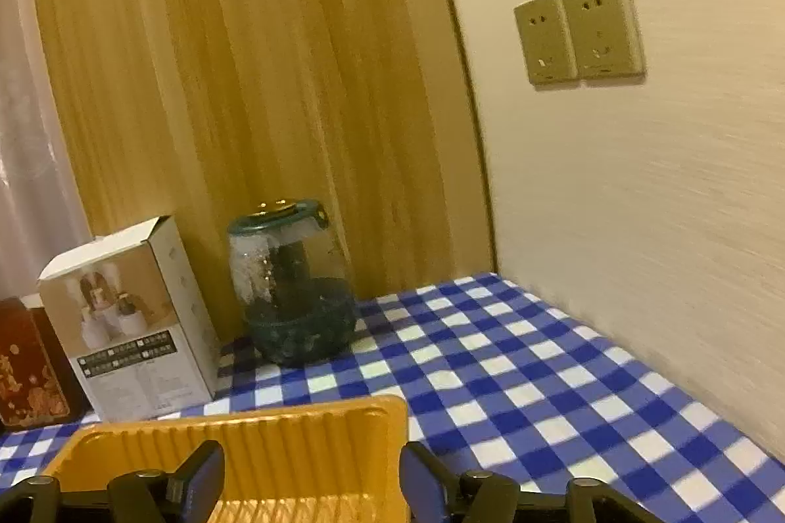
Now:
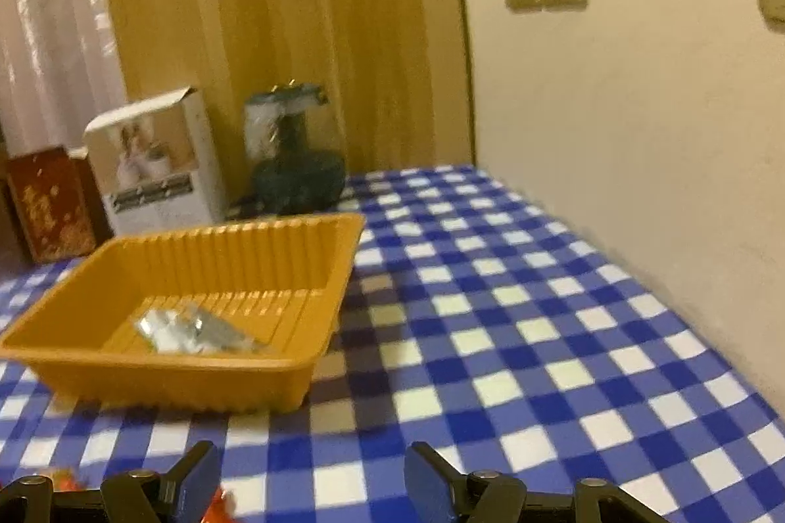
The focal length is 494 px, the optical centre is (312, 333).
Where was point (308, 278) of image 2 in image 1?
[336, 480]
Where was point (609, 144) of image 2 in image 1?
[685, 255]
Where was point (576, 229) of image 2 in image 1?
[639, 353]
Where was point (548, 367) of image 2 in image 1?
out of view
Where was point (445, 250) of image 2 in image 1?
[497, 409]
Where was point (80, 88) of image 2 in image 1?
[53, 200]
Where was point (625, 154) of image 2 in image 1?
[707, 268]
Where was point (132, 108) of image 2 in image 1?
[93, 249]
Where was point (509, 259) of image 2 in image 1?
[577, 413]
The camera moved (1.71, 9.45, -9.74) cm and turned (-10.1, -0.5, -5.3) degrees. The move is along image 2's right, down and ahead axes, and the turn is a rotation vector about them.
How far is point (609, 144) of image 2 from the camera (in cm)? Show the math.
Match in image 1: (685, 255)
Lens distortion: too large to triangulate
Depth by eye ≈ 38.1 cm
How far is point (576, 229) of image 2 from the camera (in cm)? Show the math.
Match in image 1: (639, 353)
Lens distortion: too large to triangulate
Depth by eye ≈ 48.2 cm
